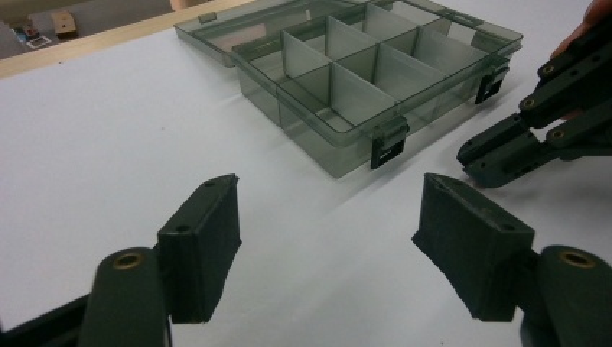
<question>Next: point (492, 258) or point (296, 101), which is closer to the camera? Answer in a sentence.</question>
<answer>Measured from the camera, the closer of point (492, 258) and point (296, 101) is point (492, 258).</answer>
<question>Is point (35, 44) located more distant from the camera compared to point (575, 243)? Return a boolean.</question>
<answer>true</answer>
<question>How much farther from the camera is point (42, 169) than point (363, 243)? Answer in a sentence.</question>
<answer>Point (42, 169) sits deeper in the scene than point (363, 243), by 36 mm.</answer>
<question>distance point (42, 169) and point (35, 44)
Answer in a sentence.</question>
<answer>Point (42, 169) and point (35, 44) sit about 2134 mm from each other.</answer>
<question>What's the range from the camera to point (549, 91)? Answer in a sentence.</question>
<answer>The photo places point (549, 91) at a depth of 174 mm.</answer>
